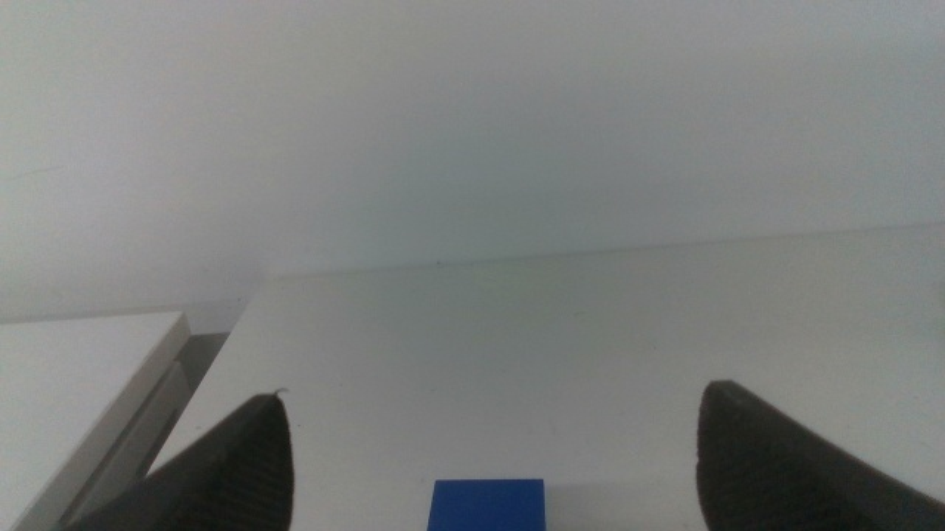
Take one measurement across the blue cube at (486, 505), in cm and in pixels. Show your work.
Physical size ≈ 4.9 cm
Opposite edges: (431, 505), (544, 505)
Size in the image = 544 - 431 = 113 px
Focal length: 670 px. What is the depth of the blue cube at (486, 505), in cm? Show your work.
Distance from the camera = focal length × physical size / size in the image = 670 × 4.9 / 113 = 29.1 cm
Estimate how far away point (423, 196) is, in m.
0.616
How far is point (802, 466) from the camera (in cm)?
8.6
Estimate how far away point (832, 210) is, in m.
0.628
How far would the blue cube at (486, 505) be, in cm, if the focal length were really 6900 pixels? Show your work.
Distance from the camera = focal length × physical size / size in the image = 6900 × 4.9 / 113 = 299.2 cm
